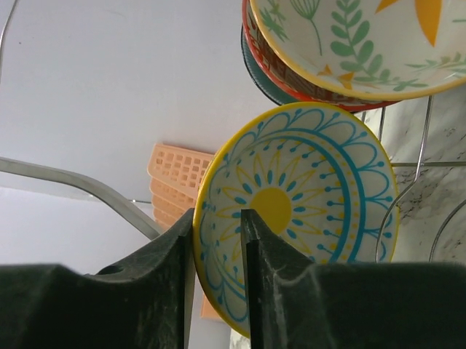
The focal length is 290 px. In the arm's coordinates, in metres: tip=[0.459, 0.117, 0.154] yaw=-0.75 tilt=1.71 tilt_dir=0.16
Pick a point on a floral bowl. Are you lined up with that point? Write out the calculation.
Floral bowl: at (295, 85)
Going straight down, the gripper lands at: (221, 210)
Offset right in the picture ≈ 0.075 m
Offset up in the picture ≈ 0.034 m
Picture right, in the arm's axes = (cos(yaw), sin(yaw)) = (cos(-0.75), sin(-0.75)) = (0.732, -0.682)
Picture up, in the arm's axes = (-sin(yaw), cos(yaw)) = (0.682, 0.732)
Move = offset right × picture right + offset up × picture up = 0.075 × (0.732, -0.682) + 0.034 × (0.682, 0.732) = (0.078, -0.026) m
New position = tip + move = (0.459, 0.117) + (0.078, -0.026) = (0.537, 0.091) m
Length of the move = √(0.078² + (-0.026)²) = 0.082 m
Lined up (within 0.02 m)? 0.082 ≥ 0.02, so no
